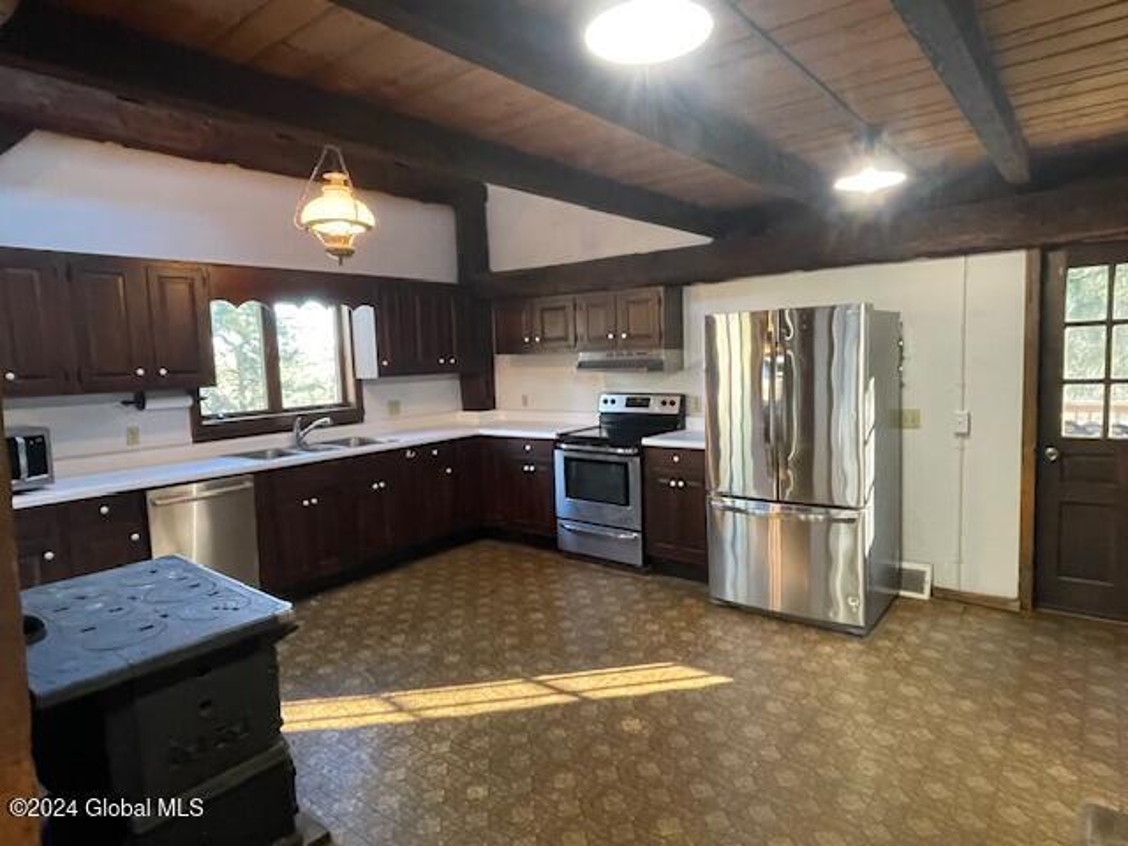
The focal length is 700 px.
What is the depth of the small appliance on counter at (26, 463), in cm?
343.4
